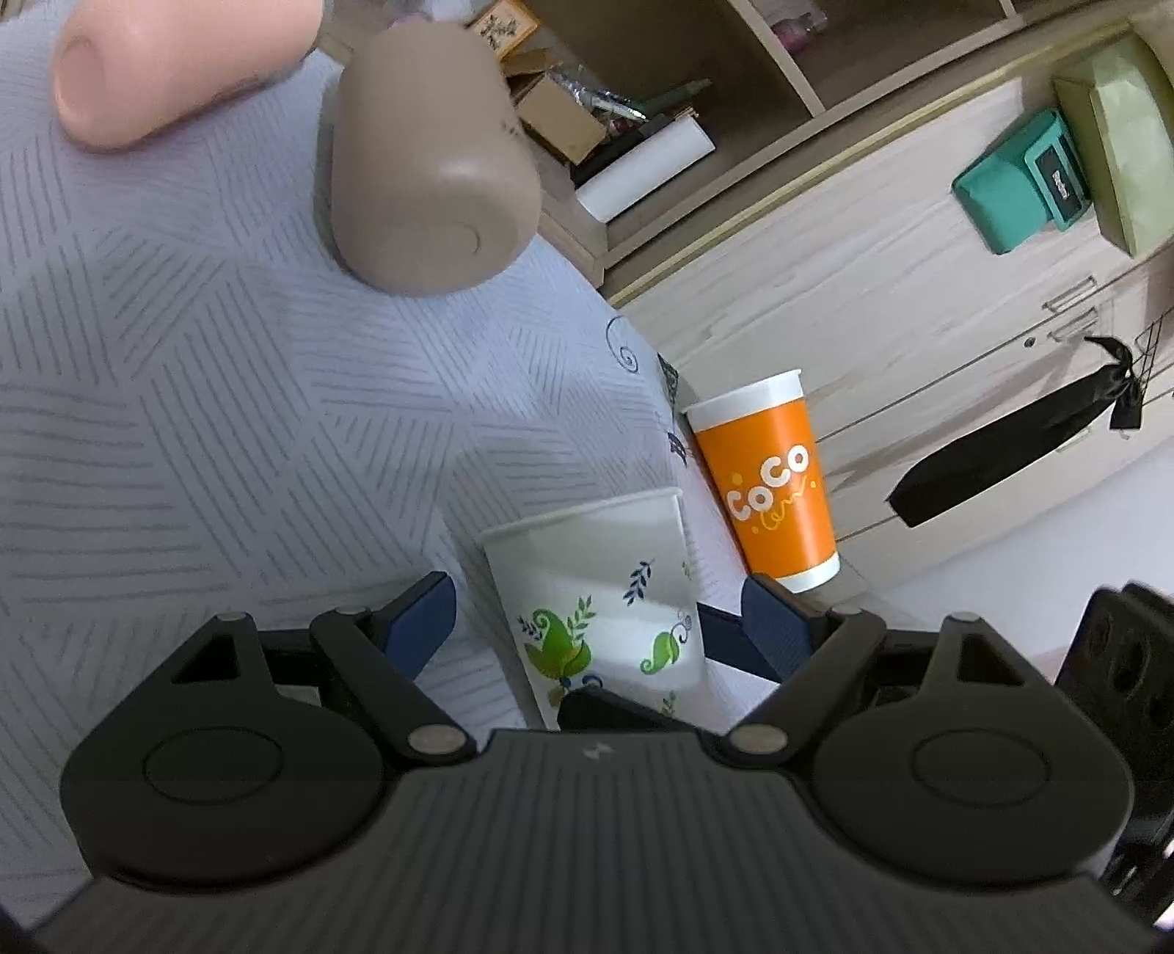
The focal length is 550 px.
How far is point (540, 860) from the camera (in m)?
0.041
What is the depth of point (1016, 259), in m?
0.527
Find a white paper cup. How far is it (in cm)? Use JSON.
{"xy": [596, 594], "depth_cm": 14.0}
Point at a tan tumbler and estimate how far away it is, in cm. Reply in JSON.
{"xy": [434, 194], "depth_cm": 15.1}
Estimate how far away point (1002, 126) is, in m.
0.396
